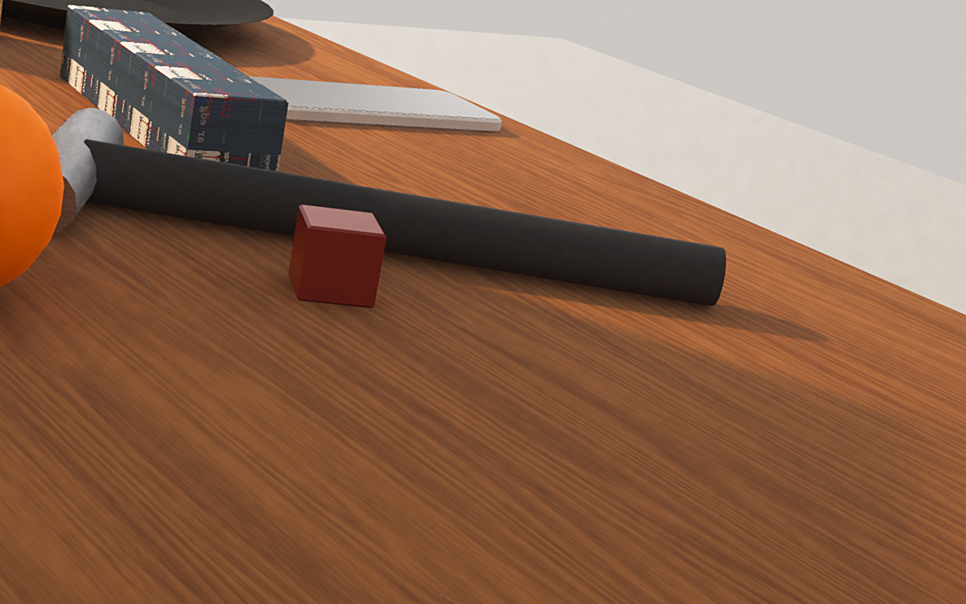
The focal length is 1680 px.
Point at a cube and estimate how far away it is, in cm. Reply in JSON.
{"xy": [336, 257], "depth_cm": 60.8}
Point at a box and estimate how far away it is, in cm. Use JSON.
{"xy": [170, 89], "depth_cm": 75.4}
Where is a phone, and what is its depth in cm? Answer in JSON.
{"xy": [379, 106], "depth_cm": 93.8}
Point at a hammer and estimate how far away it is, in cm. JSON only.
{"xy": [395, 213], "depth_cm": 67.7}
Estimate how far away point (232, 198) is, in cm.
67.0
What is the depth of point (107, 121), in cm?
71.4
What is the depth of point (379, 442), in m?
0.50
